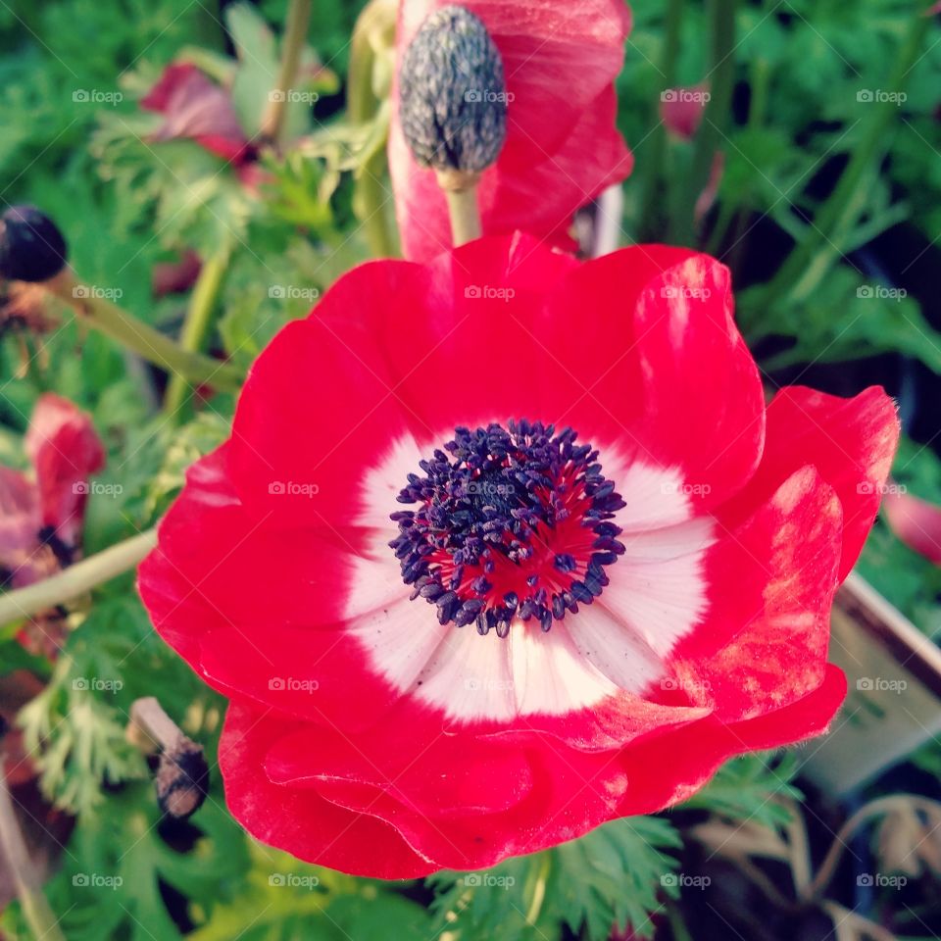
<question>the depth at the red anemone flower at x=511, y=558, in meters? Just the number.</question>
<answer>0.174</answer>
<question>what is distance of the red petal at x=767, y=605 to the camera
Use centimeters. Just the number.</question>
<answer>15.5</answer>
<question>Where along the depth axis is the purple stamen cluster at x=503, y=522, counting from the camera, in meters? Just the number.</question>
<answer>0.173</answer>
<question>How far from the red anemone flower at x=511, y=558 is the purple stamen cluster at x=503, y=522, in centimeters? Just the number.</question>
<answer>0.4</answer>
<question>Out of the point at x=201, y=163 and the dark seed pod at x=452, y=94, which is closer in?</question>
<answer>dark seed pod at x=452, y=94</answer>
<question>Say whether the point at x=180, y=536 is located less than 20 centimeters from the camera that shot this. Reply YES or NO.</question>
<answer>YES</answer>
